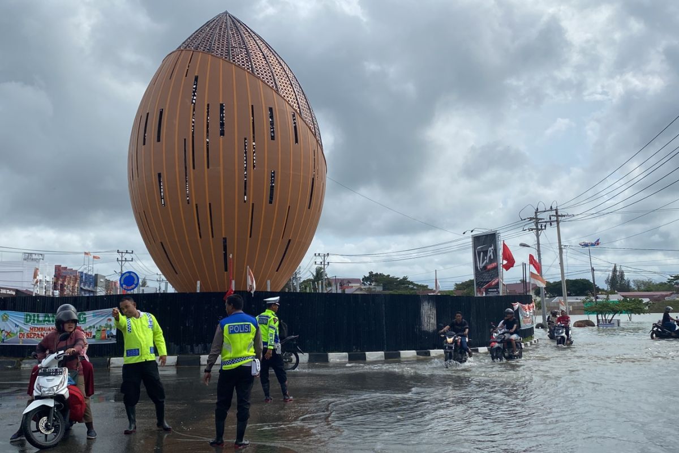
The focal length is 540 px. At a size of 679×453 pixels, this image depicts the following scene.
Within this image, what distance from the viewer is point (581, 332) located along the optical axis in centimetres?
3028

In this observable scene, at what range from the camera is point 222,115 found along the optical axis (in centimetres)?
1714

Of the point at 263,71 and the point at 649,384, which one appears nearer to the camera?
the point at 649,384

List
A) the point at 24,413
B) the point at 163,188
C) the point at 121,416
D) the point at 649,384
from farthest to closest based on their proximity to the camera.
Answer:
1. the point at 163,188
2. the point at 649,384
3. the point at 121,416
4. the point at 24,413

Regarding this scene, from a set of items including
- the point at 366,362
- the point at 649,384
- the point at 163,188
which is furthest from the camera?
the point at 163,188

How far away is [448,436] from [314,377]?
19.0ft

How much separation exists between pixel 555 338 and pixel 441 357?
660 centimetres

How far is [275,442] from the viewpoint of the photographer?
538cm

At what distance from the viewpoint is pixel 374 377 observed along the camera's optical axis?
11.0m

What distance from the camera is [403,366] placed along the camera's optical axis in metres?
13.4

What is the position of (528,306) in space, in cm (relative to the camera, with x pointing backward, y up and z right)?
(-2394, -351, 833)

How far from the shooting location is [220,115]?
17141mm

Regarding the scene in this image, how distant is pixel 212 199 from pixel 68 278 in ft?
199

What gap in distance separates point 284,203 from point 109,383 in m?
8.70

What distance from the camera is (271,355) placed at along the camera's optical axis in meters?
7.93

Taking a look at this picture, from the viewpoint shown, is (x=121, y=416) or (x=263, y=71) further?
(x=263, y=71)

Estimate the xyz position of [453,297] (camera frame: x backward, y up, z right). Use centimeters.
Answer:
(-1797, -235, 378)

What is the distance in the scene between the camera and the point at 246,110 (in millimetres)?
17344

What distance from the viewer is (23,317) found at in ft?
49.7

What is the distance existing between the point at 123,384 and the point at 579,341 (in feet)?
66.9

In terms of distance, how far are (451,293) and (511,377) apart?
65.2 metres

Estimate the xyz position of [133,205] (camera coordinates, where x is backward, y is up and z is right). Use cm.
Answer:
(-1905, 75, -722)

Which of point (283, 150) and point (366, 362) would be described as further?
point (283, 150)
